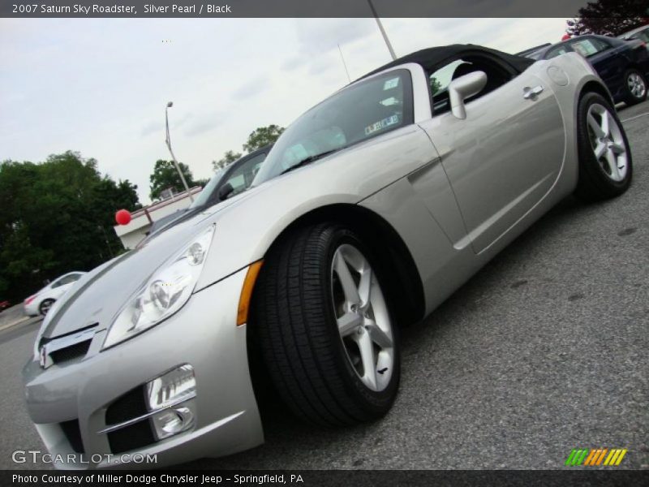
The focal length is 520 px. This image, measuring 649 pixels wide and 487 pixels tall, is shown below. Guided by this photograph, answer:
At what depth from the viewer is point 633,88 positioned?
996cm

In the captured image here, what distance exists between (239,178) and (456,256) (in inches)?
186

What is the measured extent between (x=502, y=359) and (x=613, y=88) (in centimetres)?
957

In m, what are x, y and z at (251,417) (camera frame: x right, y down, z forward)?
(-0.23, 0.54, 1.62)

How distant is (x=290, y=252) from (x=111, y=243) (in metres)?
56.2

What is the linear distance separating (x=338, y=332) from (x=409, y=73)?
1.69 m

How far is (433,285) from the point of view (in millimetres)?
2189

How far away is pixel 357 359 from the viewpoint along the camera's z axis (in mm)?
1904

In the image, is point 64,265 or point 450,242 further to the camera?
point 64,265

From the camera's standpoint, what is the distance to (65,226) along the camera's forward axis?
47188mm

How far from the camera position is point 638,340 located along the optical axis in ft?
5.91

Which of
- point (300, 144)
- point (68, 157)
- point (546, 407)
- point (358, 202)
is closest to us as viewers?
point (546, 407)

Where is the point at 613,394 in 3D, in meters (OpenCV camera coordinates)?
(0.88, 0.46, 1.57)

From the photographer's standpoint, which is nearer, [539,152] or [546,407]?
[546,407]

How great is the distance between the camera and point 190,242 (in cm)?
182

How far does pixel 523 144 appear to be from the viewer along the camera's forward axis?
2883 mm

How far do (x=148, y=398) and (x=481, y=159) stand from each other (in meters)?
1.86

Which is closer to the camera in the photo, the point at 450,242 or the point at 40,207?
the point at 450,242

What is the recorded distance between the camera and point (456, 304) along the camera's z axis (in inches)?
109

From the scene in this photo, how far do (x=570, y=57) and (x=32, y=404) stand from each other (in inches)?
155

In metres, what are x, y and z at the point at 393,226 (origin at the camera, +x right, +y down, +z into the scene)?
(0.27, -0.07, 2.06)

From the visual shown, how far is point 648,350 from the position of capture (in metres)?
1.73

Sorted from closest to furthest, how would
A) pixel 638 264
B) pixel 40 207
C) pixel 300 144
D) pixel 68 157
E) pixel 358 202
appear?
pixel 358 202 < pixel 638 264 < pixel 300 144 < pixel 40 207 < pixel 68 157
